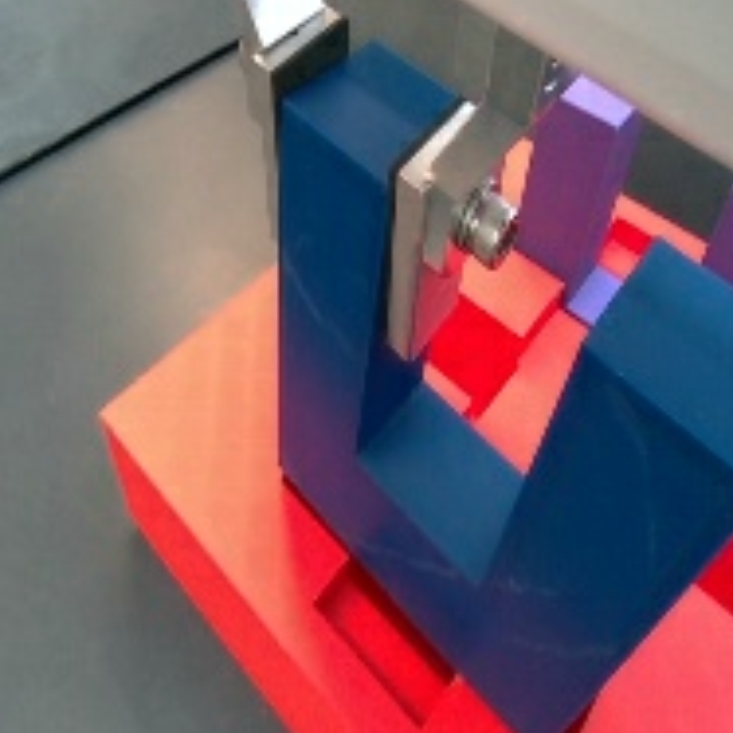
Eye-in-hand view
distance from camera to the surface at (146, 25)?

431 millimeters

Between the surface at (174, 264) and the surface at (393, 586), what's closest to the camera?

the surface at (393, 586)

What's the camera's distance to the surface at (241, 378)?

225 millimeters

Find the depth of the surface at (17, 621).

224 millimeters

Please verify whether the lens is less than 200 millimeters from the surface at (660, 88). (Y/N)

Y

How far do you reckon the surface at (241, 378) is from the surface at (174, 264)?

136 millimeters

